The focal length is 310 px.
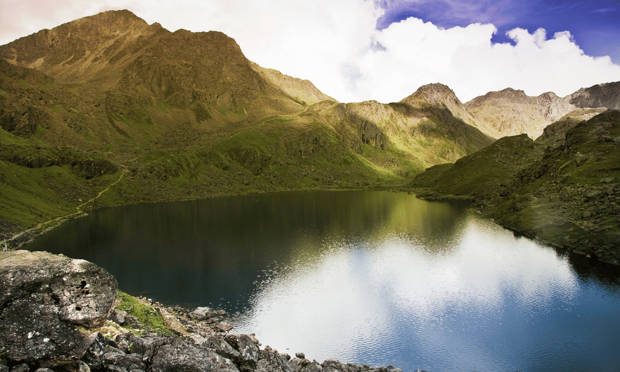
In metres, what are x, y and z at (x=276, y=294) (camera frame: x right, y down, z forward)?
(-5.71, 18.74, 54.22)

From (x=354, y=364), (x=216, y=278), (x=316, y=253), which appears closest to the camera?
(x=354, y=364)

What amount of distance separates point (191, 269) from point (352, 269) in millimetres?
34682

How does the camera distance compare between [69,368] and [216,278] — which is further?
[216,278]

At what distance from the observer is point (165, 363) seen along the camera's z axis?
20234mm

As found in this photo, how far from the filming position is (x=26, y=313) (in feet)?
58.3

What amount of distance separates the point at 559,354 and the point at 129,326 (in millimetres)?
47172

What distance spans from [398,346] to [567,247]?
216 feet

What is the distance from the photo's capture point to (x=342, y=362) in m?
36.3

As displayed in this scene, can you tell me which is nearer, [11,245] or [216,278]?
[216,278]

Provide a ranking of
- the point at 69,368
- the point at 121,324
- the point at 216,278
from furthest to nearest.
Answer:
the point at 216,278 → the point at 121,324 → the point at 69,368

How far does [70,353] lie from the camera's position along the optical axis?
18062 mm

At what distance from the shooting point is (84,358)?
18.6 metres

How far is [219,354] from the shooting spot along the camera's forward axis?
76.6 ft

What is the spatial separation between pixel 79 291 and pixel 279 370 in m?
16.5

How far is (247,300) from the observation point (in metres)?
52.0

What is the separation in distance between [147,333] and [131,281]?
38507 millimetres

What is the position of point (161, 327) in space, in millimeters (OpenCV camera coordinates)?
(-16786, 15945, 35594)

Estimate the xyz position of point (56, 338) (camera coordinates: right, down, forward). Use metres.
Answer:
(-14.47, 8.73, 17.98)

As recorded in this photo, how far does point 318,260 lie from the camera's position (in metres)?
73.0

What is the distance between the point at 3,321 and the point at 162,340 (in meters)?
8.69

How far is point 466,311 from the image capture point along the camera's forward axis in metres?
47.7

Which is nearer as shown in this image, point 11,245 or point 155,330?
point 155,330
